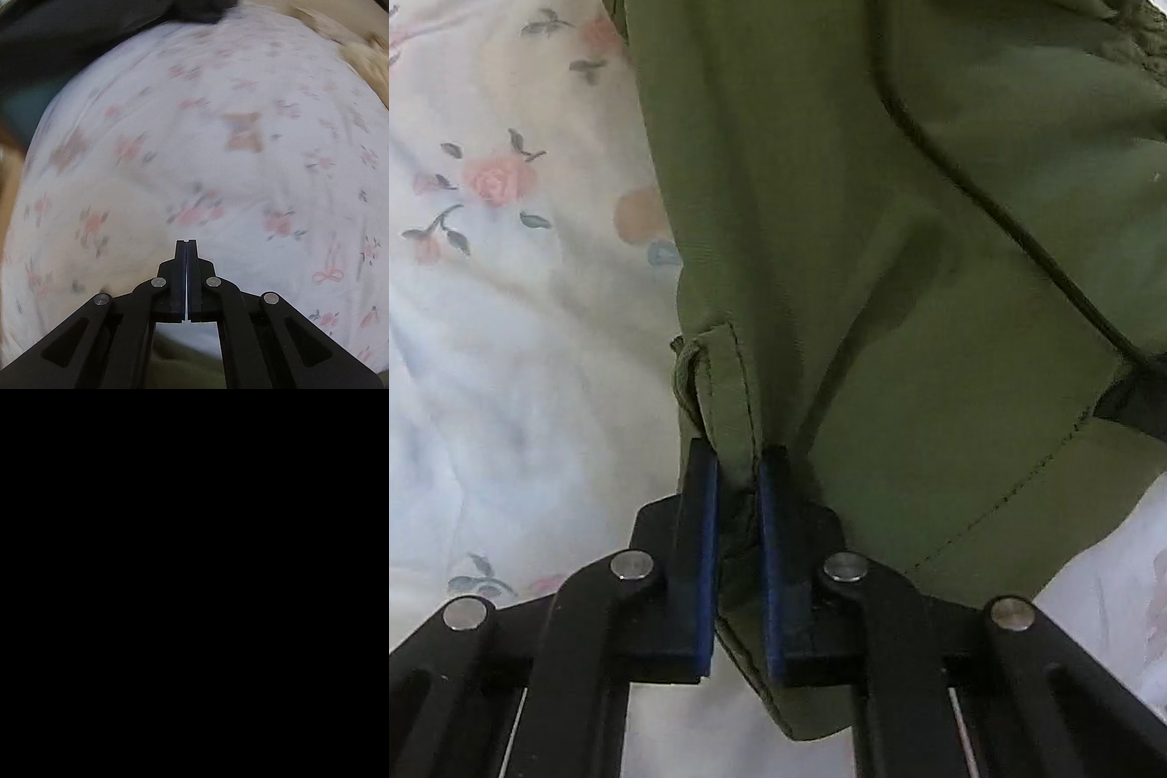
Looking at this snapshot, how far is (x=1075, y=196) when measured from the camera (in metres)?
0.163

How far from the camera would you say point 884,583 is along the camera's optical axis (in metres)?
0.079

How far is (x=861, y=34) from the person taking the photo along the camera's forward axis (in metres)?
0.140

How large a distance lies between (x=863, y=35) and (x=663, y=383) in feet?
0.403

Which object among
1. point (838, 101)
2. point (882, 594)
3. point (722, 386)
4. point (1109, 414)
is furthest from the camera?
point (1109, 414)

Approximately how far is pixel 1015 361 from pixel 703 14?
0.138 meters

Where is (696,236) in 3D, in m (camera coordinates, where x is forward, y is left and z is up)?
(0.127, 0.020, 0.037)

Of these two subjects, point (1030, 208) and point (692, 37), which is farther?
point (1030, 208)

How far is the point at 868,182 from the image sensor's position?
14.3 centimetres

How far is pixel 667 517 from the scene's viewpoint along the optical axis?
0.313 feet

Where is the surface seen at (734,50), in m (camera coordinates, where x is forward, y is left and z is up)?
(0.133, 0.011, 0.096)

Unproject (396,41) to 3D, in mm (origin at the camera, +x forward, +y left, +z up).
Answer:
(126, 133, 119)

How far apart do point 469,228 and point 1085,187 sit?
0.207 m

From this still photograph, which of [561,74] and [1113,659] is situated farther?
[1113,659]

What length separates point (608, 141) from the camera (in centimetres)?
15.0

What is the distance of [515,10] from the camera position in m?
0.142

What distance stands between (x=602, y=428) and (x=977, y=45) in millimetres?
184

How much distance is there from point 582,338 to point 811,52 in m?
0.107

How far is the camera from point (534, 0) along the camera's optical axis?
14.5 centimetres

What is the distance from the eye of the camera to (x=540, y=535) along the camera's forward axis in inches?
5.29

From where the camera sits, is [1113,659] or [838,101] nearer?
[838,101]

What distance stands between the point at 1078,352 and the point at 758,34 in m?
0.141

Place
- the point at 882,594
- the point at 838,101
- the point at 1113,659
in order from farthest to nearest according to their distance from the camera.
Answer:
1. the point at 1113,659
2. the point at 838,101
3. the point at 882,594
